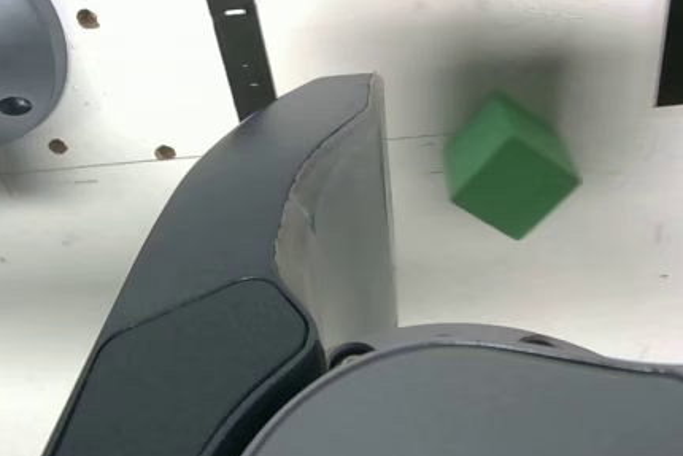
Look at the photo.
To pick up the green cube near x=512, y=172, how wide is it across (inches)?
About 2.1in.
